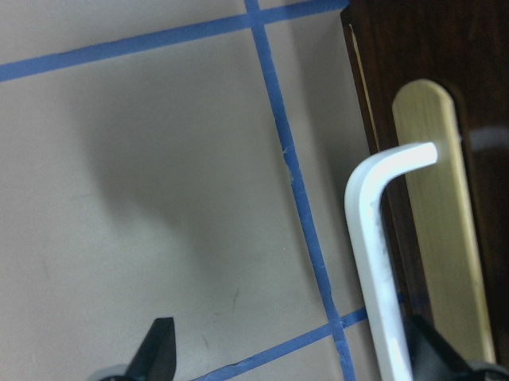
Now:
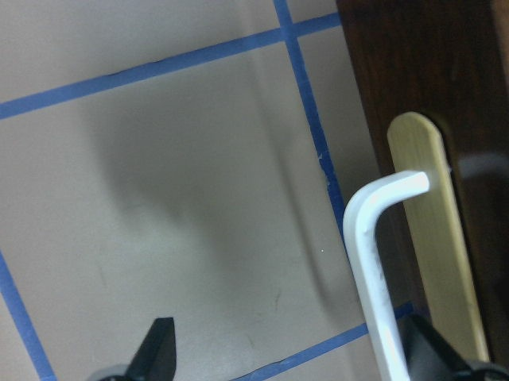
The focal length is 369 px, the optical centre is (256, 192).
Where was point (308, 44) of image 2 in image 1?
[275, 32]
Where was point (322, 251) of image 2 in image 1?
[284, 249]
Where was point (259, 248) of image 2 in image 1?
[217, 245]
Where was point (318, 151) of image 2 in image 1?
[283, 145]
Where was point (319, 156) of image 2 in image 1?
[283, 150]
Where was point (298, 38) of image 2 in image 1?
[265, 25]
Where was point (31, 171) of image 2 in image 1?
out of view
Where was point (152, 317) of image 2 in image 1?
[99, 314]
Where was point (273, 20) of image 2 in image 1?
[240, 5]
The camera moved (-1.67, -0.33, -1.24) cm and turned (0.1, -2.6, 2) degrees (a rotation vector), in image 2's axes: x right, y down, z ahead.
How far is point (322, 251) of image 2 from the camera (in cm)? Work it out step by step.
Same point in image 1: (284, 249)
Lens distortion: small
Without the rotation = (284, 249) rotated by (-0.1, 2.6, -2) degrees = (303, 249)
Parallax in x = 303 - 322 = -19 px
Pixels from centre = 303 - 256 = 47 px
Depth = (focal length · move right - pixels from centre · move ahead) / parallax = (369 · (-1.67) - 47 · (-1.24)) / (-19) = (-616.23 - (-58.28)) / (-19) = -557.95 / (-19) = 29.4 cm
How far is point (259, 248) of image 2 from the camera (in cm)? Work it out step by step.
Same point in image 1: (217, 245)
Lens distortion: small
Without the rotation = (217, 245) rotated by (-0.1, 2.6, -2) degrees = (236, 246)
Parallax in x = 236 - 259 = -23 px
Pixels from centre = 236 - 256 = -20 px
Depth = (focal length · move right - pixels from centre · move ahead) / parallax = (369 · (-1.67) - (-20) · (-1.24)) / (-23) = (-616.23 - 24.8) / (-23) = -641.03 / (-23) = 27.9 cm
